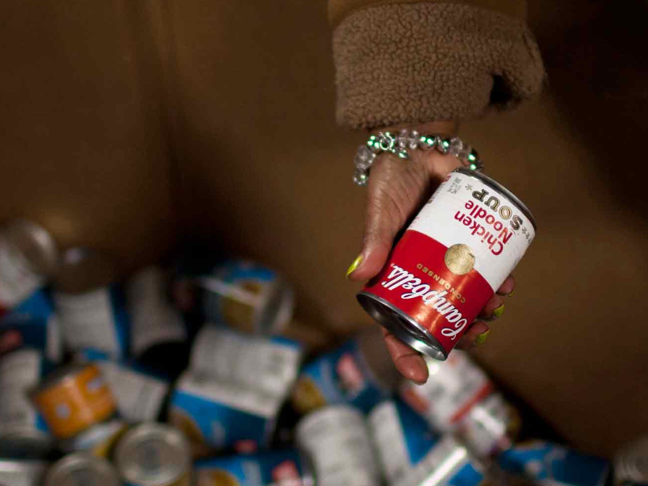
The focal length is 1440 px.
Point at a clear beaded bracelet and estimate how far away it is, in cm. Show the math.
Pixel: (405, 148)
Endpoints: (353, 157), (476, 152)
Size in the image = sqrt((476 - 353)^2 + (157 - 152)^2) = 123 px
Real size ≈ 7.2 cm
Depth = focal length * real size / size in the image = 1440 * 7.2 / 123 = 84.3 cm
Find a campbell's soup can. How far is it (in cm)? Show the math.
Pixel: (450, 262)
Endpoints: (396, 337), (504, 188)
Size in the image = sqrt((504 - 396)^2 + (337 - 188)^2) = 184 px
Real size ≈ 9.7 cm
Depth = focal length * real size / size in the image = 1440 * 9.7 / 184 = 75.9 cm
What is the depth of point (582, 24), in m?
0.937
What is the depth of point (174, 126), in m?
1.240
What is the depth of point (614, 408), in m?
1.129
